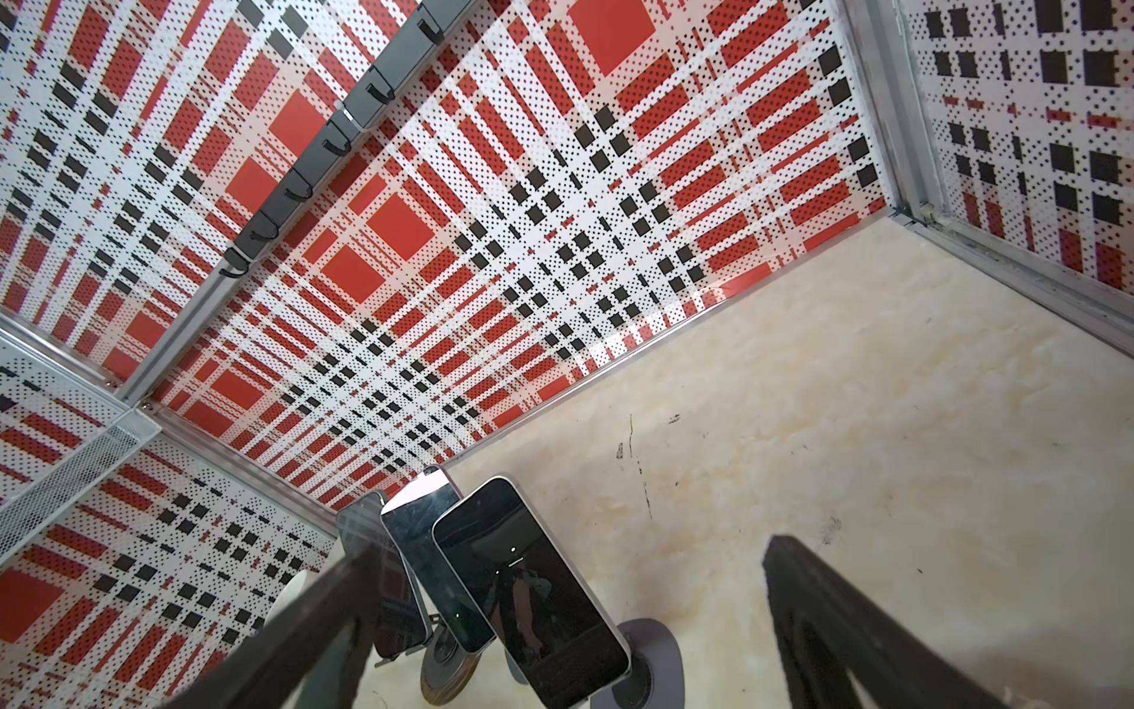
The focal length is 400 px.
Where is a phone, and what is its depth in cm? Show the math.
Pixel: (561, 638)
Edge pixels: (490, 624), (571, 567)
Size in pixels = √((571 − 490)² + (624 − 567)²) = 99 px
Actual size ≈ 6.9 cm
Distance = focal length × actual size ÷ size in pixels = 400 × 6.9 ÷ 99 = 27.9 cm
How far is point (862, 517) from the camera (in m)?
0.283
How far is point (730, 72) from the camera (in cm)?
45.1
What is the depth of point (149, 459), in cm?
73.7
